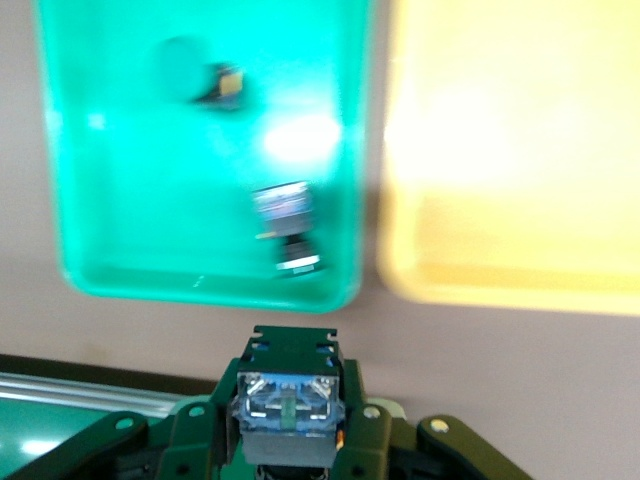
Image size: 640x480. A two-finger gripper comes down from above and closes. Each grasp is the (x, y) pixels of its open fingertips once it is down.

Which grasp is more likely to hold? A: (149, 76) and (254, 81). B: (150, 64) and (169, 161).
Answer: A

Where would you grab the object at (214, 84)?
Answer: [[201, 35], [209, 120]]

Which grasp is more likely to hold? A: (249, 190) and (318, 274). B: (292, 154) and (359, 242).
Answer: A

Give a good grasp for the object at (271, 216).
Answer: [[262, 234], [328, 221]]

